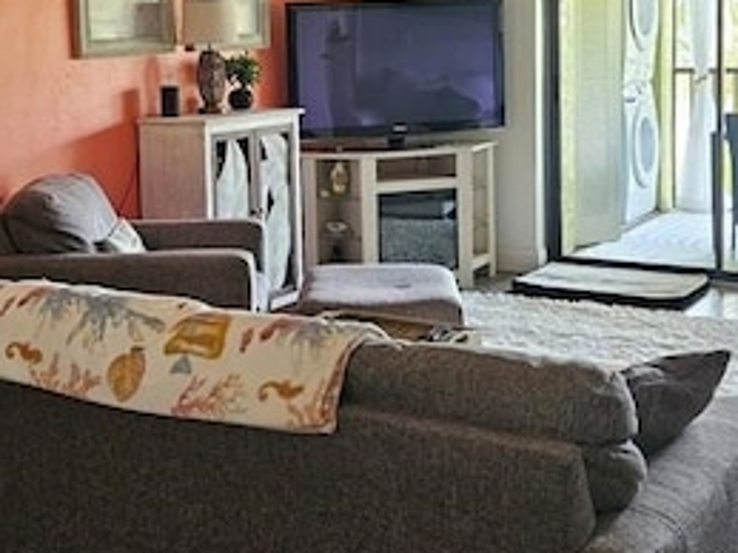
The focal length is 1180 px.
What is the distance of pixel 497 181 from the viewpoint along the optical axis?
649 cm

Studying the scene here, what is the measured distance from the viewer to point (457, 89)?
614 cm

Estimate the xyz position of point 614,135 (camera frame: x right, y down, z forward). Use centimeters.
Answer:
(138, -81, 679)

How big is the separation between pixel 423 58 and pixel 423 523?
4.46 m

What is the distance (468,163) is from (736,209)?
54.0 inches

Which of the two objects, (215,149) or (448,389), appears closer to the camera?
(448,389)

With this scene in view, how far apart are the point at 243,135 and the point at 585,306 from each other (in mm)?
1761

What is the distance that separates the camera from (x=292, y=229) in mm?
5584

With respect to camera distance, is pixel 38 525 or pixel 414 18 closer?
pixel 38 525

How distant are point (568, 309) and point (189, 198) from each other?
182 centimetres

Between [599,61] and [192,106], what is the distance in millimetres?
2455

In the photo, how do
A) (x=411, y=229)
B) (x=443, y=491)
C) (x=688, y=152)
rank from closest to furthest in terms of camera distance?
(x=443, y=491)
(x=411, y=229)
(x=688, y=152)

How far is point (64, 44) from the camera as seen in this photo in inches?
180

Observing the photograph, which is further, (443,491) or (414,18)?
(414,18)

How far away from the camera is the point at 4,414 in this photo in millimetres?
2254

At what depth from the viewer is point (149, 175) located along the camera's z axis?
199 inches

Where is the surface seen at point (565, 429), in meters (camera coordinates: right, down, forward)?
(0.29, 0.22, 1.83)

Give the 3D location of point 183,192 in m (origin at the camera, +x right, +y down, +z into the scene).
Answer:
(-0.79, -0.36, 4.98)

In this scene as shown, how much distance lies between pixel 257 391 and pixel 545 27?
4.68 meters

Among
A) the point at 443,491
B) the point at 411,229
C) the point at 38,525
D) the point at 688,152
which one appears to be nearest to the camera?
the point at 443,491

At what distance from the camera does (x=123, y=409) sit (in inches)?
82.1

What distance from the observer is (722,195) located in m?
6.15

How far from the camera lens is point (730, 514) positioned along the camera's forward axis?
6.76 ft
